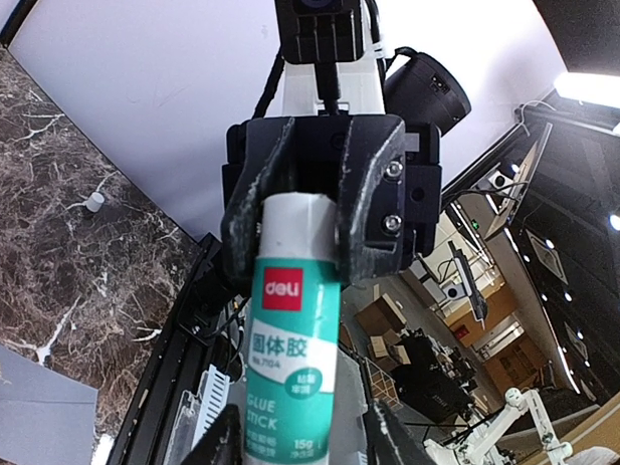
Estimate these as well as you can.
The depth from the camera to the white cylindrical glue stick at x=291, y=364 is 7.3 centimetres.
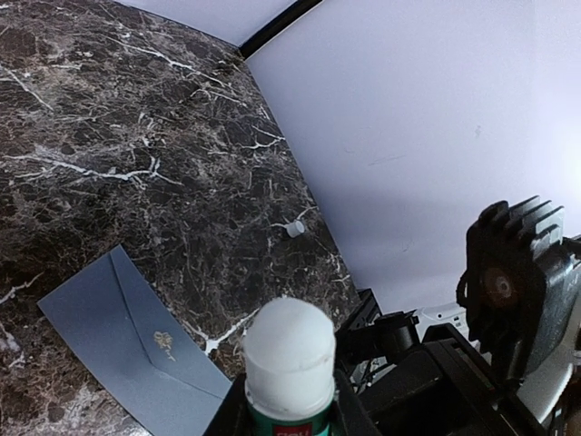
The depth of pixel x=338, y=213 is 75.1 centimetres.
